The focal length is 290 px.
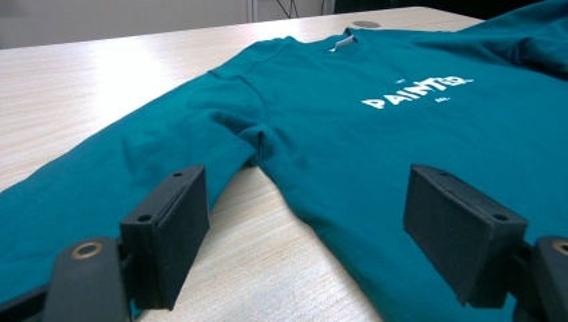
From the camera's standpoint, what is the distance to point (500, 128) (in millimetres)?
239

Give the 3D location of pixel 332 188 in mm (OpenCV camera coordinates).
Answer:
(30, 16, 175)

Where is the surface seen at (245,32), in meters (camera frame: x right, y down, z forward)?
(-0.058, -0.199, 0.448)

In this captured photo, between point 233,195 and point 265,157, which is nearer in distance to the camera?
point 233,195

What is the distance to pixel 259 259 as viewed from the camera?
0.139m

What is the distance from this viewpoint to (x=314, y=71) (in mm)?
315

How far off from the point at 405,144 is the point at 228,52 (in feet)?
0.844

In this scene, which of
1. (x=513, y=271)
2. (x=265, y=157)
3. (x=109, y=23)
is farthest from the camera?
(x=109, y=23)

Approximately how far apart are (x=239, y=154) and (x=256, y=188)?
0.026m

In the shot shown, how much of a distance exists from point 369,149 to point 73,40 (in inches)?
63.21

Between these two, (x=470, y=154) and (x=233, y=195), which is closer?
(x=233, y=195)

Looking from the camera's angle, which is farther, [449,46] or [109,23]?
[109,23]

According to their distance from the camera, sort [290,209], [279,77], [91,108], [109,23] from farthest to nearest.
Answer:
1. [109,23]
2. [279,77]
3. [91,108]
4. [290,209]

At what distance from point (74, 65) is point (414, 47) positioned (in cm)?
41.7

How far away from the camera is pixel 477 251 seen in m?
0.068

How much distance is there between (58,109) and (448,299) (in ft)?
1.007

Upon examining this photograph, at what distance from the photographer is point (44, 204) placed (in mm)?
156

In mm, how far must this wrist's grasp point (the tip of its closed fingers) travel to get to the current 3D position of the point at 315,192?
59

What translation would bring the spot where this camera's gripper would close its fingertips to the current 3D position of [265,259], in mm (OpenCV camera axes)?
(-18, 40, 26)

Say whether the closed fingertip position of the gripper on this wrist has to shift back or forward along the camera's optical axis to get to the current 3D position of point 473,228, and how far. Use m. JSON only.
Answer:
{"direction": "back", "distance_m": 0.045}

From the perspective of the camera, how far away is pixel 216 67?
33.2 centimetres

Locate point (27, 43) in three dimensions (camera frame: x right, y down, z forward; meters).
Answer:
(-1.104, -0.507, 1.245)

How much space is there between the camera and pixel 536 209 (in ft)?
0.553

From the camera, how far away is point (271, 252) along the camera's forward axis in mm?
142

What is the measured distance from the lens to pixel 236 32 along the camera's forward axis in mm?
447

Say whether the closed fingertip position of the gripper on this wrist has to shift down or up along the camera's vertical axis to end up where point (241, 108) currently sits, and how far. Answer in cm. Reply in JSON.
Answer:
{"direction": "up", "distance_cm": 5.0}

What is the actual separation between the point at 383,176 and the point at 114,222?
0.157 meters
